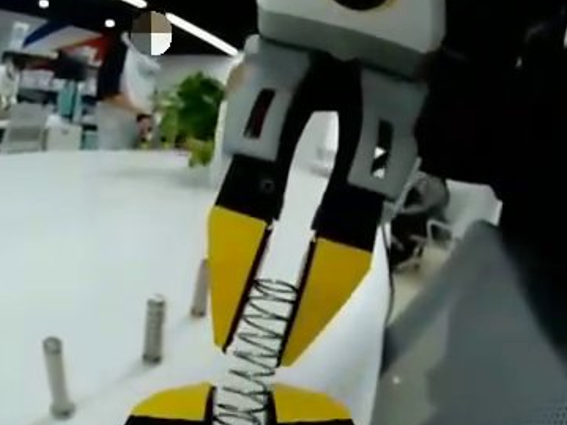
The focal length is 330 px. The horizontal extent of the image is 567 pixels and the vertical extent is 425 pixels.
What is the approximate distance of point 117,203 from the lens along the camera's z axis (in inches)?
23.46

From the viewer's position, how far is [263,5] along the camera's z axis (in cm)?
11.5

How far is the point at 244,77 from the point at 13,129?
317.6cm

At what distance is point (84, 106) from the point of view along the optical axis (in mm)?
3553

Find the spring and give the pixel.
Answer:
(254, 350)

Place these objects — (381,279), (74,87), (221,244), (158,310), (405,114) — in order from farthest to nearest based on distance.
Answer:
(74,87) > (381,279) > (158,310) > (405,114) > (221,244)

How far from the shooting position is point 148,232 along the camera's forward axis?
19.37 inches

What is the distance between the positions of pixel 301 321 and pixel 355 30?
0.11m

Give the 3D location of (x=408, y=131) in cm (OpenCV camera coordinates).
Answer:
(5.2, -3.4, 12.8)

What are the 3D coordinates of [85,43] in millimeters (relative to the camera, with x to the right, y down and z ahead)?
(-2942, -2677, 3962)

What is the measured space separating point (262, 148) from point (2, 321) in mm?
266

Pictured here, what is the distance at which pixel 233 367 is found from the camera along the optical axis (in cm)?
24.8

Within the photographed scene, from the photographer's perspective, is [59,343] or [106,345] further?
[106,345]

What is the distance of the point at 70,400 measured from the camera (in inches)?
6.21

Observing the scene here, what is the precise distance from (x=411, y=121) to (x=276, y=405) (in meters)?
0.12

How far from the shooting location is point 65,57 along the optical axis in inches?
138.50

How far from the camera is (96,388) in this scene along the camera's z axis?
17.9cm

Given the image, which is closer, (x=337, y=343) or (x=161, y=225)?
(x=337, y=343)
